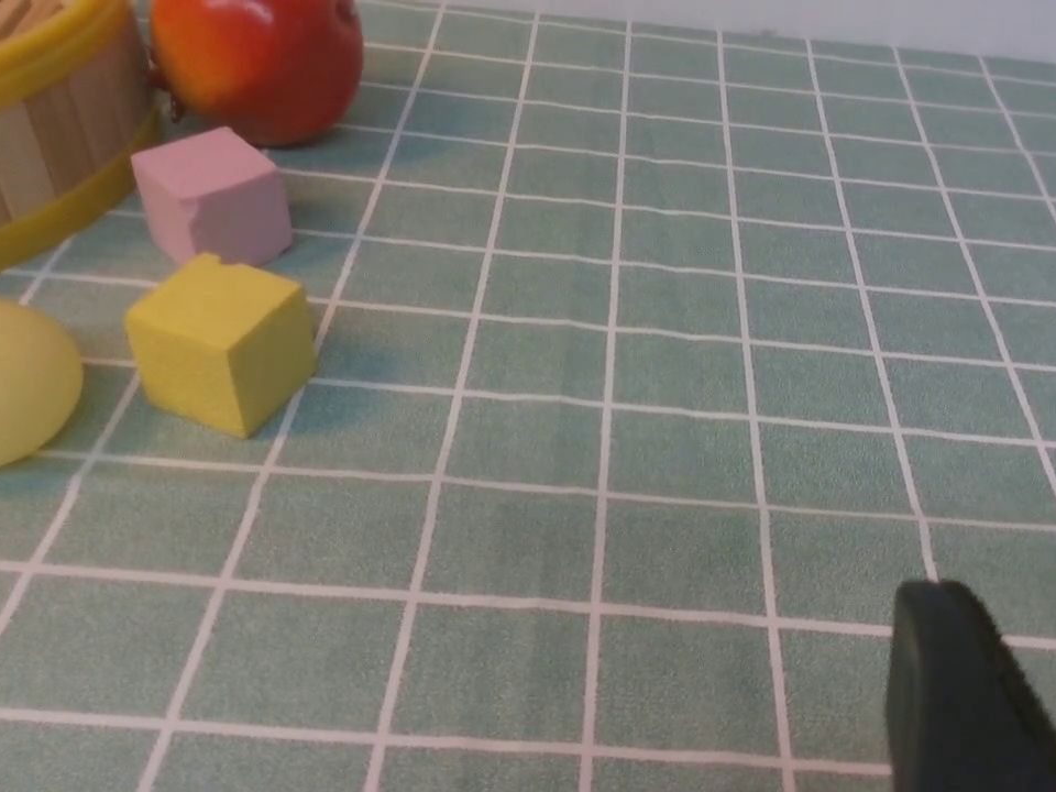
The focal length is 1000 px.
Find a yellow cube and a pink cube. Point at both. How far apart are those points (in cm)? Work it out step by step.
Yellow cube: at (222, 322), depth ~ 28.0 cm
Pink cube: at (212, 194), depth ~ 32.6 cm
Difference in the image plane ~ 5.2 cm
Depth difference = 32.6 - 28.0 = 4.6 cm
Straight-line distance = sqrt(difference in the image plane**2 + depth difference**2) = sqrt(5.2**2 + 4.6**2) = 6.9 cm
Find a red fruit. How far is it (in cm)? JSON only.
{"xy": [256, 58], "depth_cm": 36.7}
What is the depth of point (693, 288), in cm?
37.3
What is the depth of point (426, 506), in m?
0.28
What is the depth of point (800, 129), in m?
0.47
